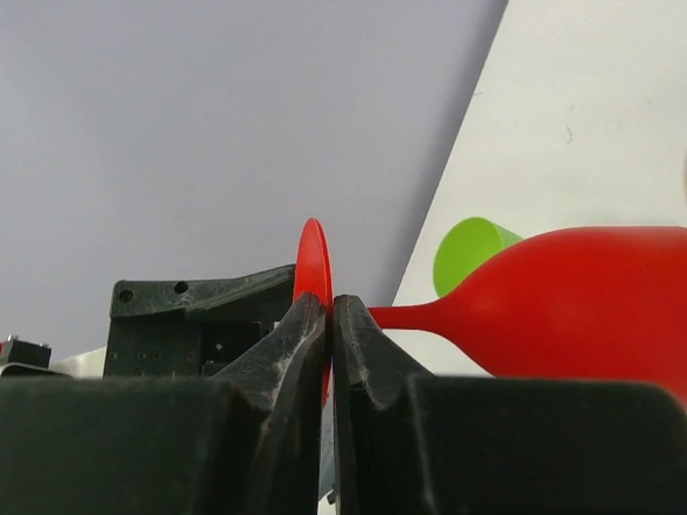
[request] Please estimate how far the spot at (365, 279) lies from the spot at (229, 224). Give it in mm.
[reply] Around 245 mm, point to point.
[request] Quick one: depth of the spot at (365, 279)? Give it in mm.
[reply] Maybe 757 mm.
[request] Quick one: the spot at (278, 212) nearer the lens than the spot at (647, 188)? Return a boolean.
[reply] false
[request] which one closer to camera, the spot at (430, 282) or the spot at (657, 11)?
[reply] It's the spot at (657, 11).
[request] Tell me the distance from the camera to the spot at (352, 68). Give it in mm.
[reply] 650 mm or so.
[request] What distance separates the spot at (229, 224) from the camera? Give it in mm.
[reply] I'd estimate 633 mm.
